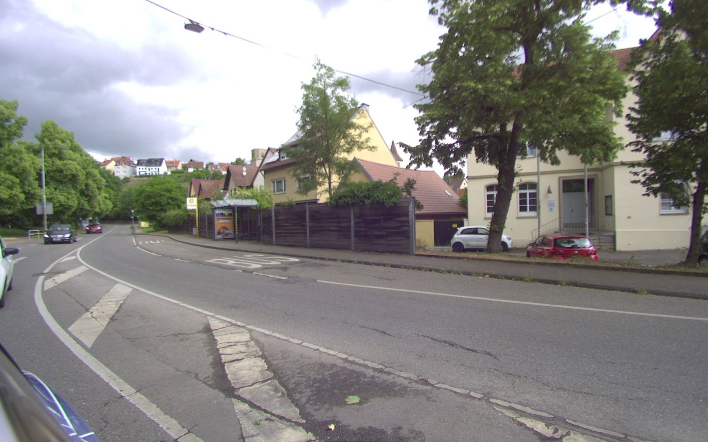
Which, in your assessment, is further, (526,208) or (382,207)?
(526,208)

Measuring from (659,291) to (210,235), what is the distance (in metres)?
28.0

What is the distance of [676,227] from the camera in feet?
61.4

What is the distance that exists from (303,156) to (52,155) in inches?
1959

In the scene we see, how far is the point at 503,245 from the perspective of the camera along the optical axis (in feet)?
42.6

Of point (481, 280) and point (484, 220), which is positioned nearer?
point (481, 280)

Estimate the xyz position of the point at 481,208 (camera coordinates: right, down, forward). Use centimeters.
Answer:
(889, -73, 2456)

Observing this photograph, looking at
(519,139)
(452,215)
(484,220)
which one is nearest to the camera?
(519,139)

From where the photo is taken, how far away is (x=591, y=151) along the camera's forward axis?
13.8 m

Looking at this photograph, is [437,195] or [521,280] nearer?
[521,280]

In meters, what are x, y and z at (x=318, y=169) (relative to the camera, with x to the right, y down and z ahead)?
(-1.53, -2.44, 18.40)

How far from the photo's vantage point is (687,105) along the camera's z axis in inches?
312

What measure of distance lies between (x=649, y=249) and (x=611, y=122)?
416 inches

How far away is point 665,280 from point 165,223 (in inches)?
1932

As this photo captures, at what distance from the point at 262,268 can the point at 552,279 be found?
861cm

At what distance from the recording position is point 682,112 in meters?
8.34

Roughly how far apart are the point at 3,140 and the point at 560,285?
1887 inches

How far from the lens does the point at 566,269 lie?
931 centimetres

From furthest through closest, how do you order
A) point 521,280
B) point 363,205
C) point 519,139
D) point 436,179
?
1. point 436,179
2. point 363,205
3. point 519,139
4. point 521,280

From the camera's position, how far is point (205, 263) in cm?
1439

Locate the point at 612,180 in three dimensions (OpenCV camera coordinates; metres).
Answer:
(14.40, -2.09, 20.05)

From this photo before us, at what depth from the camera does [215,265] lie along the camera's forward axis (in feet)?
45.9

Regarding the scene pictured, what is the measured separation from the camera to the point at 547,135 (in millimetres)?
14345
